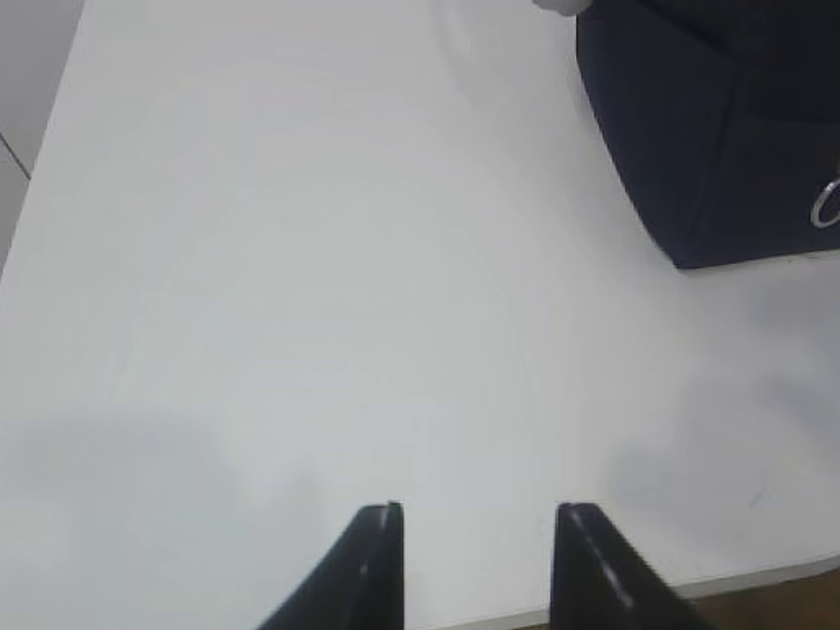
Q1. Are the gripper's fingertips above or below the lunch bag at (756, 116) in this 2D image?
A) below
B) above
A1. A

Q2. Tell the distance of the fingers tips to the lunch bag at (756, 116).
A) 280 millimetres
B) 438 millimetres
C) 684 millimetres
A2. A

